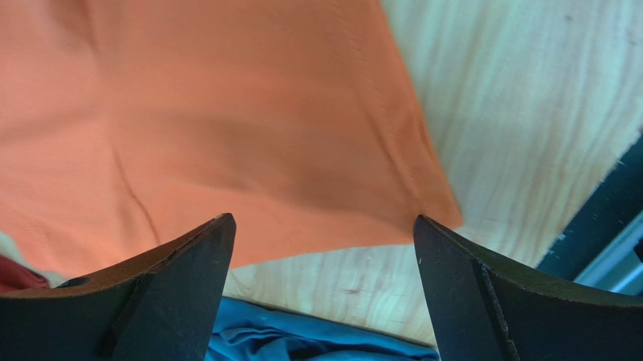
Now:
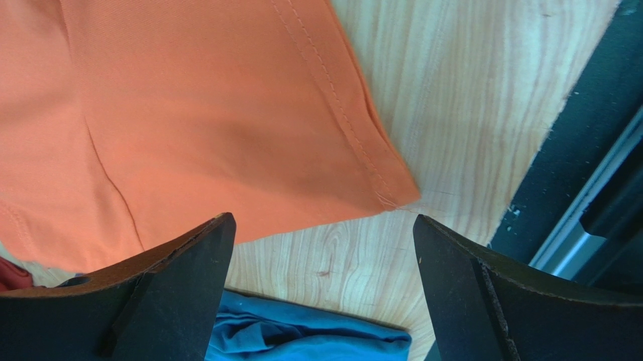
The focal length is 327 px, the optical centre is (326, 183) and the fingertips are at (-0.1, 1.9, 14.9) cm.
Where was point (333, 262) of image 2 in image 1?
[364, 281]
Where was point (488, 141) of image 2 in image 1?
[547, 171]
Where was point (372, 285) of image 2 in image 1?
[403, 304]
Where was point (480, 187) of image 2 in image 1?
[531, 216]
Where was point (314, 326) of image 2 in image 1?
[339, 341]
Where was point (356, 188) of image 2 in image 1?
[397, 211]
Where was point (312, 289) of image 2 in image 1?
[338, 305]
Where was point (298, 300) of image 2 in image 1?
[323, 315]
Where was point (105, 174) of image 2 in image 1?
[129, 191]
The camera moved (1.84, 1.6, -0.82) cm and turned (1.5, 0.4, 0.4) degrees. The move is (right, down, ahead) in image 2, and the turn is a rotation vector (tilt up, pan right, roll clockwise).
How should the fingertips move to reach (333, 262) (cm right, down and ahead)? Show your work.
Match in image 1: (364, 281)
Lens distortion: small
Corrected for the turn = (364, 281) rotated by (-1.5, -0.4, -0.4) degrees = (363, 290)
Disparity in x = 363 - 333 = 30 px
Pixels from centre = 363 - 326 = 37 px
Depth = (focal length · move right - pixels from centre · move ahead) / disparity = (327 · 1.84 - 37 · (-0.82)) / 30 = (601.68 - (-30.34)) / 30 = 632.02 / 30 = 21.1 cm
Right of the camera = (x - centre x) · depth / focal length = (333 - 326) · 21.1 / 327 = 0.5 cm
Down from the camera = (y - centre y) · depth / focal length = (262 - 183) · 21.1 / 327 = 5.1 cm
From the fingertips = (right, down, depth) - fingertips = (0.5, 5.1, 21.1) - (-0.1, 1.9, 14.9) = (0.6, 3.2, 6.2) cm
If I closed now, would that point be between the fingertips? no
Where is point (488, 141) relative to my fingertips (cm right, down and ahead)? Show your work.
Match in image 1: (547, 171)
Lens distortion: small
Corrected for the turn = (547, 171) rotated by (-1.5, -0.4, -0.4) degrees = (543, 178)
Disparity in x = 543 - 488 = 55 px
Pixels from centre = 543 - 326 = 217 px
Depth = (focal length · move right - pixels from centre · move ahead) / disparity = (327 · 1.84 - 217 · (-0.82)) / 55 = (601.68 - (-177.94)) / 55 = 779.62 / 55 = 14.2 cm
Right of the camera = (x - centre x) · depth / focal length = (488 - 326) · 14.2 / 327 = 7.0 cm
Down from the camera = (y - centre y) · depth / focal length = (141 - 183) · 14.2 / 327 = -1.8 cm
From the fingertips = (right, down, depth) - fingertips = (7.0, -1.8, 14.2) - (-0.1, 1.9, 14.9) = (7.1, -3.7, -0.7) cm
If I closed now, would that point be between the fingertips? no
